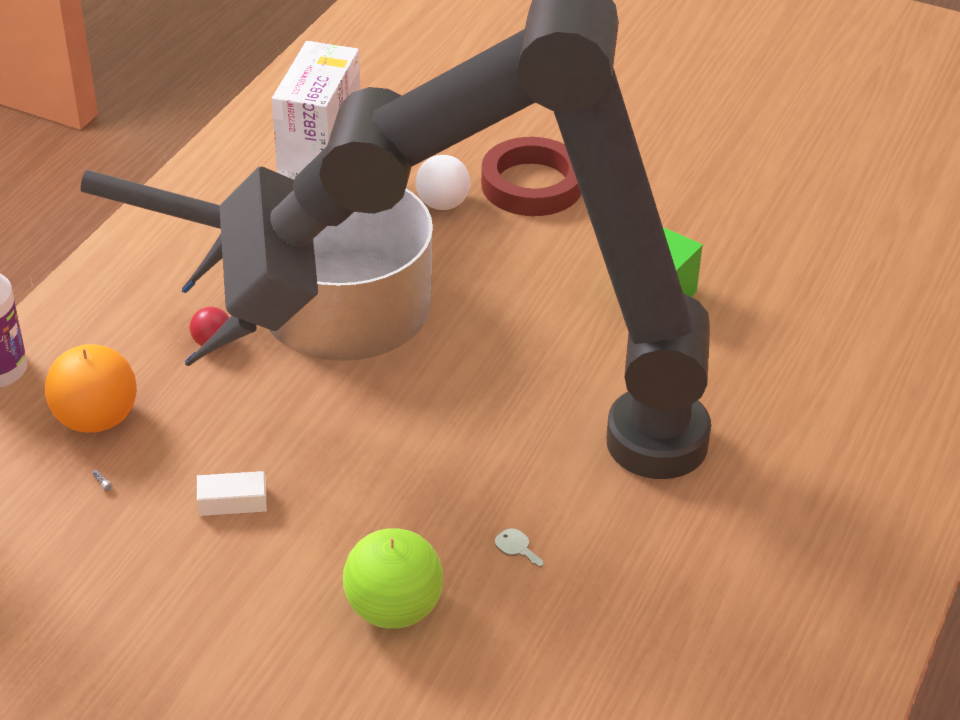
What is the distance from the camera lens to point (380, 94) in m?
1.420

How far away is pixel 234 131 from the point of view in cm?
195.3

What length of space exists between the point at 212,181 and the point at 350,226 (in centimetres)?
19.5

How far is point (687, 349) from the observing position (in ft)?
4.866

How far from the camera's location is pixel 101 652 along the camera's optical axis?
142.3 centimetres

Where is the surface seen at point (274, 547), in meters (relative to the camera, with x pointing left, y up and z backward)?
(0.174, -0.159, -1.508)

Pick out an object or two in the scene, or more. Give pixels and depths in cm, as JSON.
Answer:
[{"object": "ball", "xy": [442, 182], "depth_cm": 181.5}]

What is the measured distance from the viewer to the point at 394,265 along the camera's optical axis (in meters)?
1.781

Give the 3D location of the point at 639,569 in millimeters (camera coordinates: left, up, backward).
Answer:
(-134, -176, -1496)

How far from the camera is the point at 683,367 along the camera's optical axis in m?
1.487

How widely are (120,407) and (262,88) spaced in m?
0.567

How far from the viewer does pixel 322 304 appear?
1.634m

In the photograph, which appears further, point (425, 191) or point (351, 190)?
point (425, 191)

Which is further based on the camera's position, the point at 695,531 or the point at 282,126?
the point at 282,126

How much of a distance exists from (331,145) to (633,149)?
0.771 feet

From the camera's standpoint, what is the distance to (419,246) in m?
1.741

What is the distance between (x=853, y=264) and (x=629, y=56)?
42.9 centimetres
